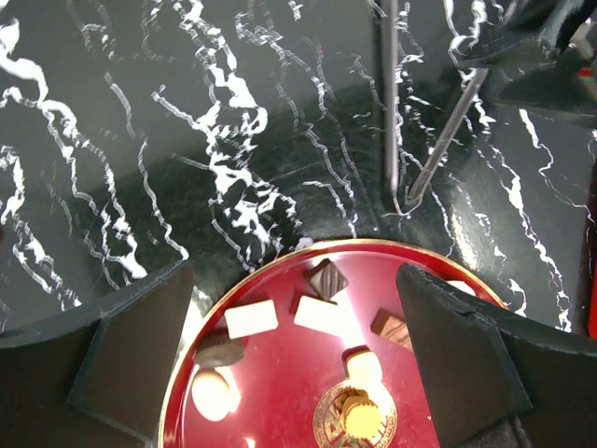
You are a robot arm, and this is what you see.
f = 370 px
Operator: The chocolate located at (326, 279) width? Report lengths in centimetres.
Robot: Approximately 2.4 centimetres.
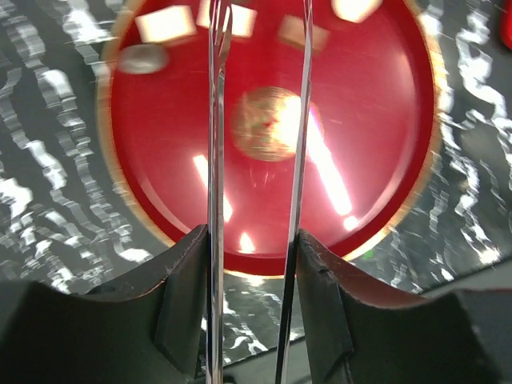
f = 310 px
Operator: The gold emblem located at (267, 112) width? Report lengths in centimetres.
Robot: Approximately 6.2 centimetres.
